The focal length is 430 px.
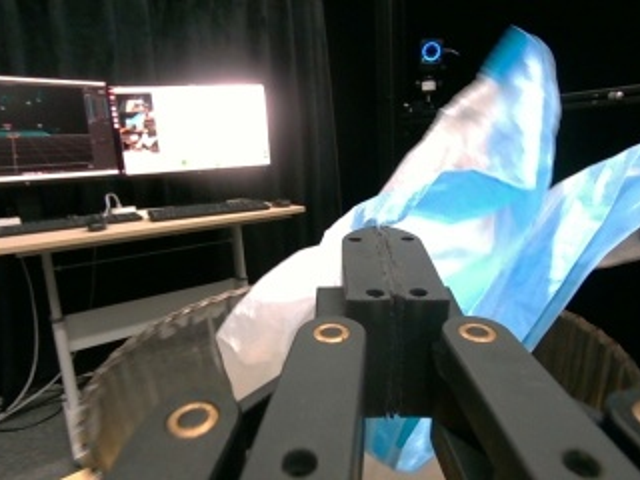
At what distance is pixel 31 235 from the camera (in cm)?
133.3

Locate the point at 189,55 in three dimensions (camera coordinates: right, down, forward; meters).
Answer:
(-0.586, -0.830, 1.956)

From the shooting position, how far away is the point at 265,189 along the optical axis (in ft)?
7.266

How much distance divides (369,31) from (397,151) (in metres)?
0.400

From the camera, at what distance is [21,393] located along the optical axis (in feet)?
5.565

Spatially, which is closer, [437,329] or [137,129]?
[437,329]

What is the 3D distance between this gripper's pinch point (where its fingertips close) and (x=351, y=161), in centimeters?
140.2

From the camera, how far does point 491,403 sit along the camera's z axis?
2.19 inches

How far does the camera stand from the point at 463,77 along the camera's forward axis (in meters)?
1.287

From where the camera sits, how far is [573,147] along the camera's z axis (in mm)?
1037

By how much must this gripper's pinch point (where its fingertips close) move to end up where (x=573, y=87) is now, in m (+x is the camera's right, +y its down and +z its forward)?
(0.597, -0.377, 0.909)

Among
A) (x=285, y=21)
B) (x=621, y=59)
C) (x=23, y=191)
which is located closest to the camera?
(x=621, y=59)

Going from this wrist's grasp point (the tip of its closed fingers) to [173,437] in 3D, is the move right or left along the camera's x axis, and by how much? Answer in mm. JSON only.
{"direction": "left", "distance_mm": 32}

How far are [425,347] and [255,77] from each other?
2232 mm

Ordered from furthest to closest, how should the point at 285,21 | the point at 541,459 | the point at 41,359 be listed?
1. the point at 285,21
2. the point at 41,359
3. the point at 541,459

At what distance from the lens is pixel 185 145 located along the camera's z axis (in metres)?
1.743

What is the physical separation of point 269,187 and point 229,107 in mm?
545

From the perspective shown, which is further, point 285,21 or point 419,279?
point 285,21

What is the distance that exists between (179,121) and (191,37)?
0.501 metres

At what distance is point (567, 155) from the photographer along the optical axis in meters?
1.052

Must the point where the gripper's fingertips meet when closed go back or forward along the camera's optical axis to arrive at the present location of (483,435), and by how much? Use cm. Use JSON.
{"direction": "back", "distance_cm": 5.5}

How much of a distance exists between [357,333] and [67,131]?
69.96 inches

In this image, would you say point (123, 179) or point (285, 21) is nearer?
point (123, 179)

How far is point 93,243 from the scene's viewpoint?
130.2cm

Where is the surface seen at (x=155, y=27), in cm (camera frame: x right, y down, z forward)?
(-70.5, -91.3, 186.9)

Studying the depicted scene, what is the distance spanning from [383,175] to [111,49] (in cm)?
124.2

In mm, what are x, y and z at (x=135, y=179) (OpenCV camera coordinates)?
(-755, -250, 1793)
